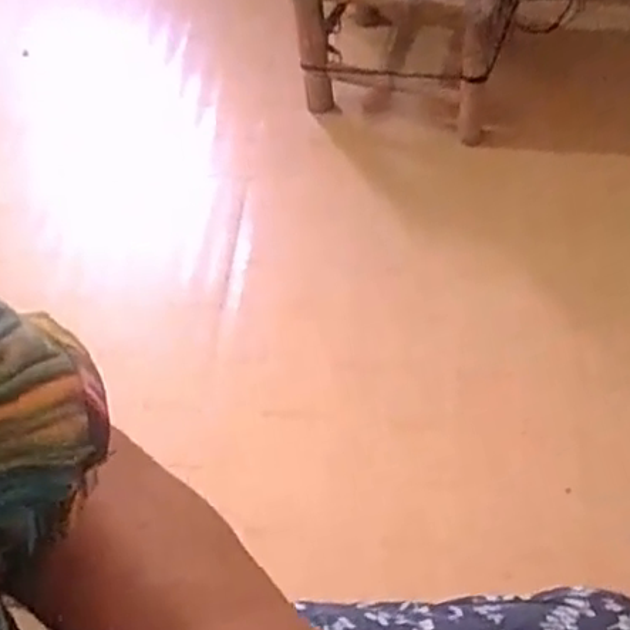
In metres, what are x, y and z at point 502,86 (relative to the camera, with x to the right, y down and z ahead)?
(0.288, -0.350, 1.314)

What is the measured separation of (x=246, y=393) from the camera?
1.12m

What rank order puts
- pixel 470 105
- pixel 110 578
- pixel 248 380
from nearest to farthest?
pixel 110 578
pixel 248 380
pixel 470 105

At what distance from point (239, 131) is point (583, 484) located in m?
0.77

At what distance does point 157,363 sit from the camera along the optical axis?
3.778ft

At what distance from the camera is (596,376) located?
1041 millimetres

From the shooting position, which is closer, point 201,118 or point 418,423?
point 418,423

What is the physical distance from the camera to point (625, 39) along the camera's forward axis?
134.1 centimetres

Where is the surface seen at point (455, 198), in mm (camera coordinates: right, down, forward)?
(226, -186, 1366)

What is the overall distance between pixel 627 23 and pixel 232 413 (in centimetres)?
87.0

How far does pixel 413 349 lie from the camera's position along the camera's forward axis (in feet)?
3.63

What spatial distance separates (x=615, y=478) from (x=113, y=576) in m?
0.83

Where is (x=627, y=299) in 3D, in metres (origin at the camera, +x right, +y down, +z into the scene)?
(0.402, -0.020, 1.084)

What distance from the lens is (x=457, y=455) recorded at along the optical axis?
1.05 meters

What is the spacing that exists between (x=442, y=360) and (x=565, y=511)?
0.787 ft

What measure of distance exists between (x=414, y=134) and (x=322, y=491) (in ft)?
1.97

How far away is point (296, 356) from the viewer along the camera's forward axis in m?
1.14

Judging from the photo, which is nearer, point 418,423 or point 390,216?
point 418,423

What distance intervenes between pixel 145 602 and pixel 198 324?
2.956 feet

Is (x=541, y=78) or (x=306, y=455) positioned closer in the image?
(x=306, y=455)

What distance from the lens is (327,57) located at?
129.4cm

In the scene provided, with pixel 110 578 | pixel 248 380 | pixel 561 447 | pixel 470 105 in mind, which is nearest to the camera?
pixel 110 578

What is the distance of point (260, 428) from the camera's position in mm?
1108
